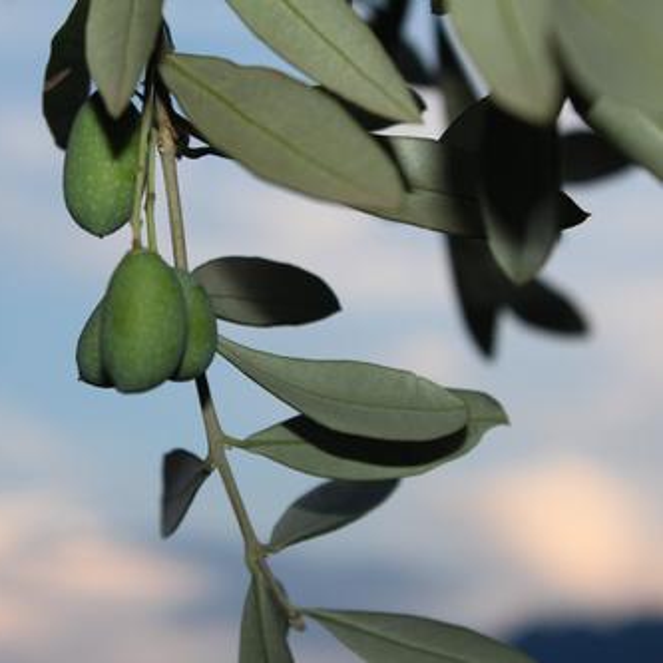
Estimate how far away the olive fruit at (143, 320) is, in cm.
33.0
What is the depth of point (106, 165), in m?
0.340
